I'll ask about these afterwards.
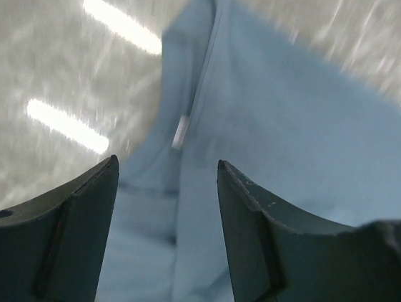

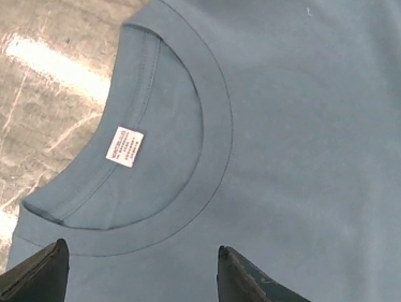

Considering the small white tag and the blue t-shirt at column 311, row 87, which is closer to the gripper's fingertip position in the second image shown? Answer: small white tag
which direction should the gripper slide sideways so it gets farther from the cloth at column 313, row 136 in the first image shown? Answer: left
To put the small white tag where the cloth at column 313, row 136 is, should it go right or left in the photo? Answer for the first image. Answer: right
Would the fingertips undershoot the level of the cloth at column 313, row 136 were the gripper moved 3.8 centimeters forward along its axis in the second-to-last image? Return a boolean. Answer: True
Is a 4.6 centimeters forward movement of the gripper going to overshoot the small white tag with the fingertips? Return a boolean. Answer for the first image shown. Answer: False
